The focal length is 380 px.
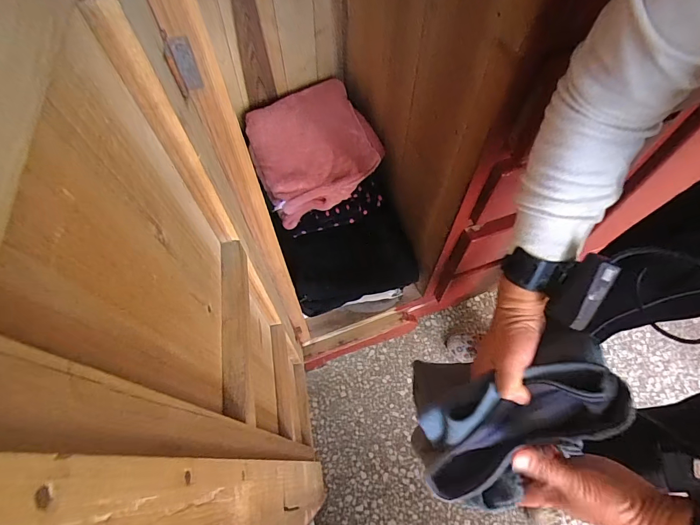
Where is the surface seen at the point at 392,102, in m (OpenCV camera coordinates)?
(0.085, -0.320, 0.756)

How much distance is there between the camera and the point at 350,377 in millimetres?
1025

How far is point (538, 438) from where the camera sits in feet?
1.243

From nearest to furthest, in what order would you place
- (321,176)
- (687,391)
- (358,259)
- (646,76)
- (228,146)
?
(646,76), (228,146), (321,176), (358,259), (687,391)

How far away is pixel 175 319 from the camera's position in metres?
0.237

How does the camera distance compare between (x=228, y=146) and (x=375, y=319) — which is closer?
(x=228, y=146)

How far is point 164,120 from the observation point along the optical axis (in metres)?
0.246

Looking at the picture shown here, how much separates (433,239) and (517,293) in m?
0.376

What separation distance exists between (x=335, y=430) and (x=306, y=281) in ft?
1.394

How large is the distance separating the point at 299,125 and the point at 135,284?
68.7cm

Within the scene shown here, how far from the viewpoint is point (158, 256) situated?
0.225m

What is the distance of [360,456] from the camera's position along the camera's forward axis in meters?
0.939

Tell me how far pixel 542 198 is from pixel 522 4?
18.1 cm

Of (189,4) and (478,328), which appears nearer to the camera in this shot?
(189,4)

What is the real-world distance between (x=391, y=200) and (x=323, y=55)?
1.204 ft

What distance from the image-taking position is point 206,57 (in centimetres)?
26.8

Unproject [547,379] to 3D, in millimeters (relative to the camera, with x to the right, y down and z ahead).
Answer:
(196, 117, 377)

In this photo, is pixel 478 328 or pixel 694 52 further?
pixel 478 328

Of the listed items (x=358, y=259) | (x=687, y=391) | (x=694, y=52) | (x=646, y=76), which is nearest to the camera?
(x=694, y=52)

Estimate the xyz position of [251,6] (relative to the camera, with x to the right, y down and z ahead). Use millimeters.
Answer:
(-189, -490, 723)

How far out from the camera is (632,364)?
3.406 ft

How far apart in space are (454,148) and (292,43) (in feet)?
1.648

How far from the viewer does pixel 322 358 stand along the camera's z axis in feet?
2.923
